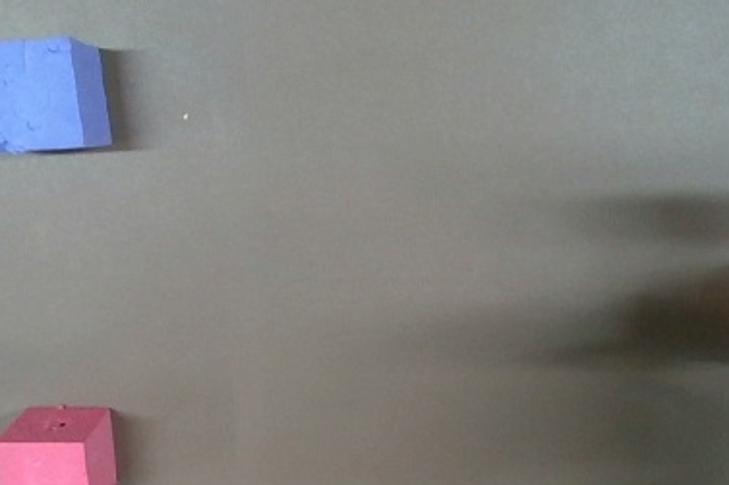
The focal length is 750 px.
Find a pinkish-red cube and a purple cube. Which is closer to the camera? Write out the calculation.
Pinkish-red cube: at (57, 468), depth: about 47.9 cm
Purple cube: at (33, 89), depth: about 41.3 cm
Depths: 41.3 < 47.9
Closer to the camera: purple cube
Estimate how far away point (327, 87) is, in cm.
46.6
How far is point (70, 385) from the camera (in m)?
0.526
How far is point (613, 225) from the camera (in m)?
0.487
